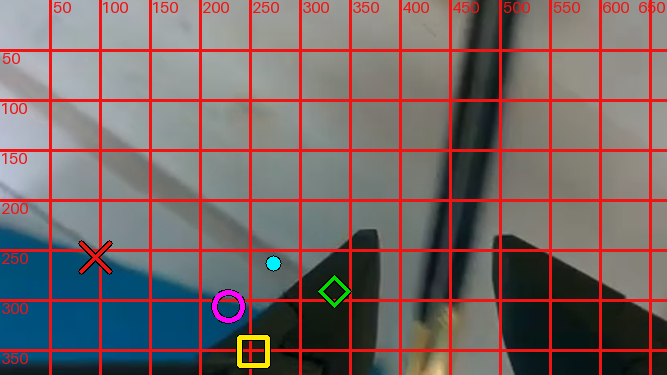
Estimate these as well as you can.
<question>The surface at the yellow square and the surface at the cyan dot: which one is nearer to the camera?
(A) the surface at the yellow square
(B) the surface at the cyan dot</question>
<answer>(A)</answer>
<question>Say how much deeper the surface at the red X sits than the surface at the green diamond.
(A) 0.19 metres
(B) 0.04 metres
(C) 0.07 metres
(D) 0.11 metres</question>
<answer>(D)</answer>
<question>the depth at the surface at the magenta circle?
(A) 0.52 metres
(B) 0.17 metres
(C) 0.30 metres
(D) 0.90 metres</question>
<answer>(B)</answer>
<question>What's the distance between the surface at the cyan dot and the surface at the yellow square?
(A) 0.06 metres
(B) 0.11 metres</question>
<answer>(B)</answer>
